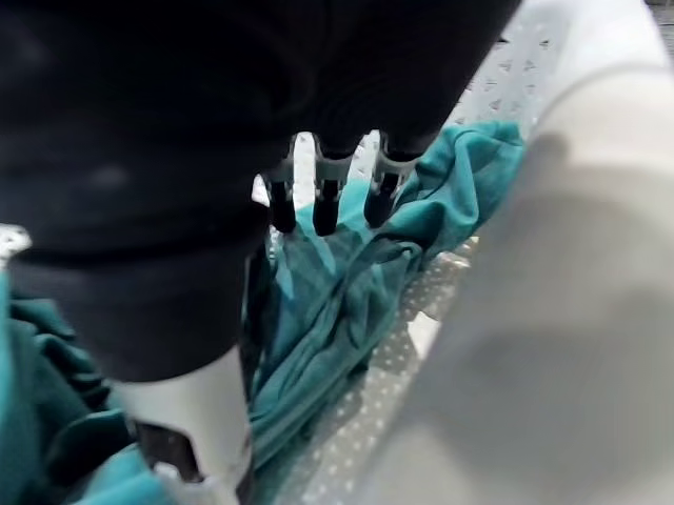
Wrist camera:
Prompt: Compute the norm of the vector from the point at 351,404 to the point at 304,361. (in millimeters) Leave out the unit.
Response: 26

Prompt: Compute the norm of the vector from the point at 322,389 to the point at 668,360. (in millimeters) Leave out the unit.
Response: 103

Prompt: Compute the norm of the vector from the point at 539,301 to the point at 242,429. (in millimeters) Leave out the unit.
Response: 92

Prompt: Tell me how far into the scene the point at 322,389 sits, measured from the camera. (in millimeters) Leave out the unit.
Response: 127

Prompt: distance from camera to the point at 508,471, in millimeters? Leave out the unit.
Response: 76

Prompt: From where this photo was taken, how far away is the point at 539,301, in millimeters? Leave out the unit.
Response: 95

Prompt: the point at 351,404 further than 250 millimeters from cam
True or false?
Response: false

Prompt: depth of the point at 242,429
(in millimeters) Leave out the unit.
Response: 82

